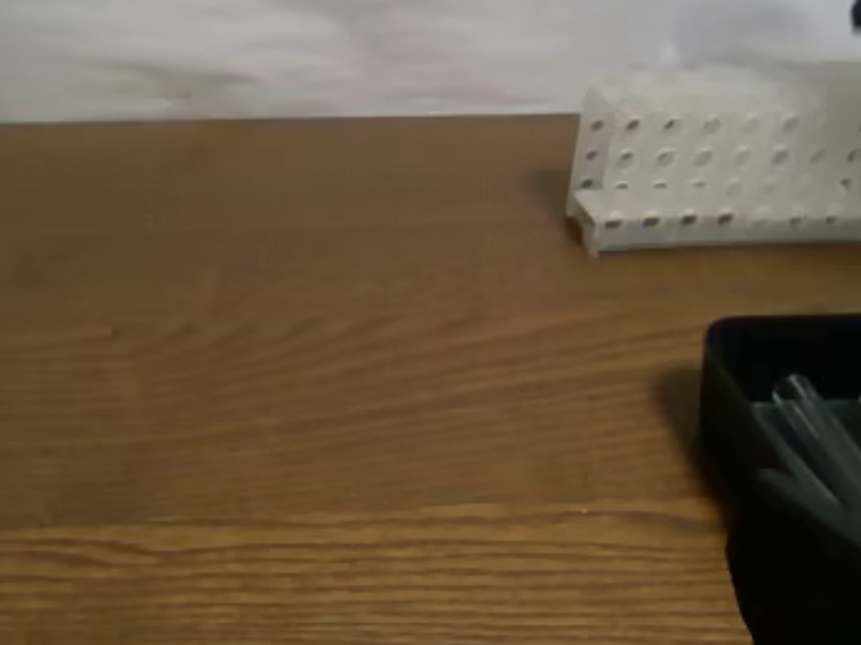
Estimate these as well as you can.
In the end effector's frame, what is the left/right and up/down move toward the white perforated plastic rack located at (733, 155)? right by 20.1 centimetres and down by 9.2 centimetres
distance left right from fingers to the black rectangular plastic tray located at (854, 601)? right by 4.8 centimetres
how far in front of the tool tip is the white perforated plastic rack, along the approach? 36.1 centimetres
